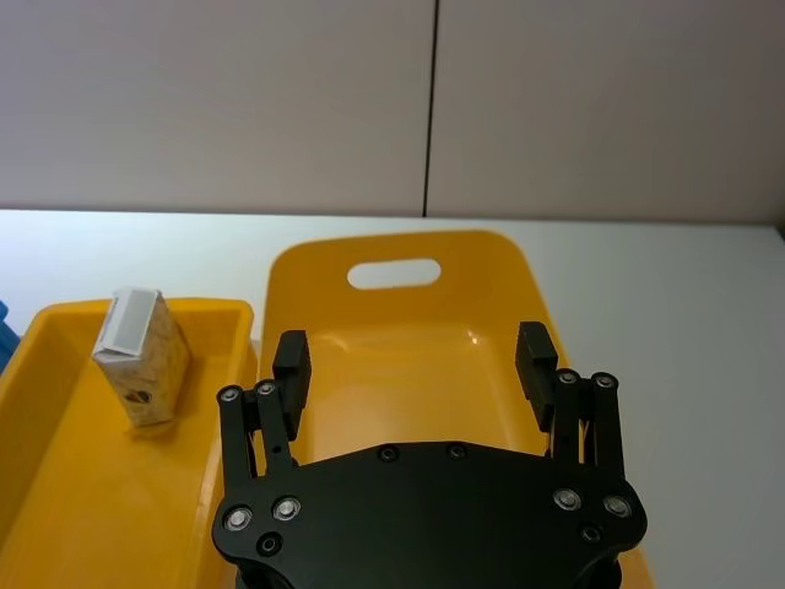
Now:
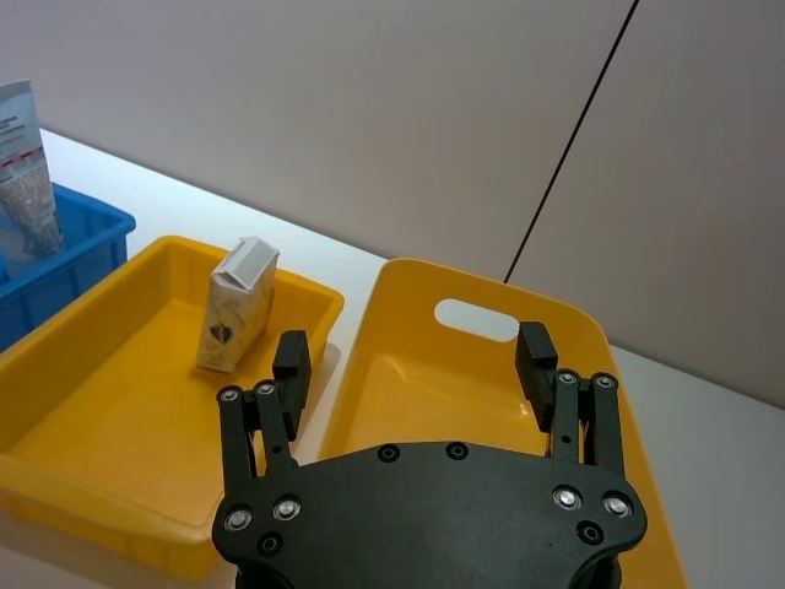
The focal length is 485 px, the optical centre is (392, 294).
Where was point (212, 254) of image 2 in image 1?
[98, 310]
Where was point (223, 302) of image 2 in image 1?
[120, 375]
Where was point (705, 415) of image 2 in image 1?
[658, 265]
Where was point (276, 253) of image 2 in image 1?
[157, 295]
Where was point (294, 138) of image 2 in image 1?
[142, 125]
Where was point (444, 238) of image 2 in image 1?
[347, 175]
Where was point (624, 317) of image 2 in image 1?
[557, 190]
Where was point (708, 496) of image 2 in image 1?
[670, 355]
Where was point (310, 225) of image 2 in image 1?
[207, 207]
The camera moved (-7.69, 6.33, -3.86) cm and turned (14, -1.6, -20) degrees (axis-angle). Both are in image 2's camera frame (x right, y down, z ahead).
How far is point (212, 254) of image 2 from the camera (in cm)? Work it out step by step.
Match in image 1: (98, 310)
Lens distortion: small
Corrected for the turn = (98, 310) rotated by (-14, 1.6, 20) degrees = (104, 327)
Disparity in x = 104 - 212 = -108 px
Pixels from centre = 104 - 392 = -288 px
Depth = (focal length * move right - pixels from centre * move ahead) / disparity = (485 * (-7.69) - (-288) * (-3.86)) / (-108) = (-3729.65 - 1111.68) / (-108) = -4841.33 / (-108) = 44.8 cm
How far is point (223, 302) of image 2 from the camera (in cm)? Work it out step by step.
Match in image 1: (120, 375)
Lens distortion: small
Corrected for the turn = (120, 375) rotated by (-14, 1.6, 20) degrees = (93, 397)
Disparity in x = 93 - 223 = -130 px
Pixels from centre = 93 - 392 = -299 px
Depth = (focal length * move right - pixels from centre * move ahead) / disparity = (485 * (-7.69) - (-299) * (-3.86)) / (-130) = (-3729.65 - 1154.14) / (-130) = -4883.79 / (-130) = 37.6 cm
